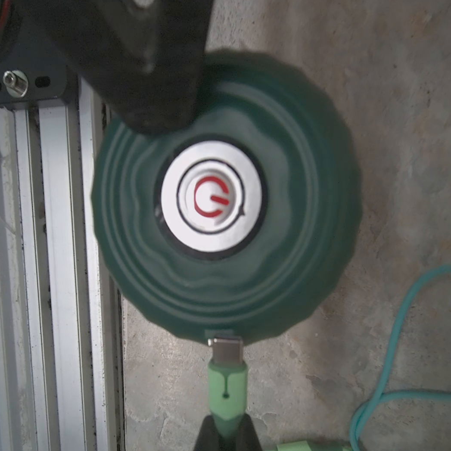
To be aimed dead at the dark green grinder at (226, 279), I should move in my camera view up.
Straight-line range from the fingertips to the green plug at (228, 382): 2.6 cm.
